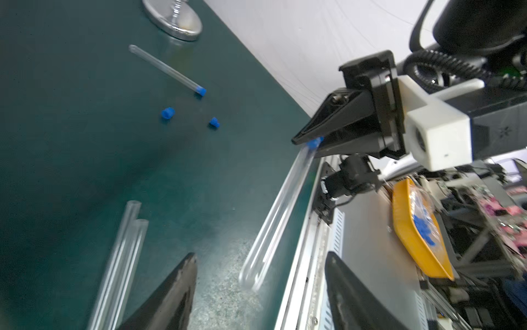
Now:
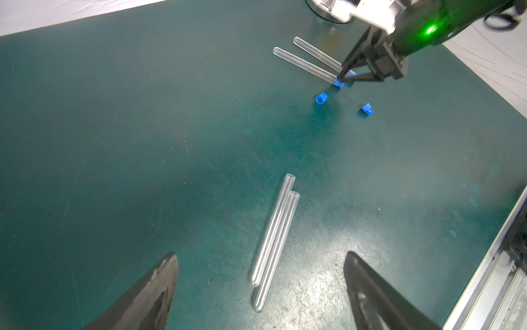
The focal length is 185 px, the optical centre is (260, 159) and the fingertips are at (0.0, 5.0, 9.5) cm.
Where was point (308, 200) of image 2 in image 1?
[161, 223]
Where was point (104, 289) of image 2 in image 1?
out of view
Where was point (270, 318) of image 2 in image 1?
out of view
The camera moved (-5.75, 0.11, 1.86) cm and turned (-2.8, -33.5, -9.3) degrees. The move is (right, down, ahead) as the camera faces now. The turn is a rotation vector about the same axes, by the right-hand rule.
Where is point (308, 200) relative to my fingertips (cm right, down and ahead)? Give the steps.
Match in image 1: (161, 223)
Lens distortion: small
Without the rotation = (161, 223) rotated by (2.8, 33.5, 9.3) degrees = (270, 199)
Parallax in x = 270 - 308 = -38 px
Pixels from centre = 270 - 260 = 10 px
Depth = (focal length * move right - pixels from centre * move ahead) / parallax = (185 * (-5.75) - 10 * 1.86) / (-38) = (-1063.75 - 18.6) / (-38) = -1082.35 / (-38) = 28.5 cm
Right of the camera ≈ 7.4 cm
Down from the camera ≈ 6.0 cm
From the fingertips = (right, down, depth) - fingertips = (7.4, 6.0, 28.5) - (0.0, 5.0, 9.5) = (7.4, 1.0, 19.0) cm
Between the fingers? no
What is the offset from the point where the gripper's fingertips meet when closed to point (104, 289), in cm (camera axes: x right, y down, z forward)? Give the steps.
Match in image 1: out of view, so can't triangulate
Estimated depth ≈ 21.5 cm
Right of the camera ≈ -18.2 cm
Down from the camera ≈ 14.2 cm
From the fingertips = (right, down, depth) - fingertips = (-18.2, 14.2, 21.5) - (0.0, 5.0, 9.5) = (-18.2, 9.2, 12.0) cm
Between the fingers? no
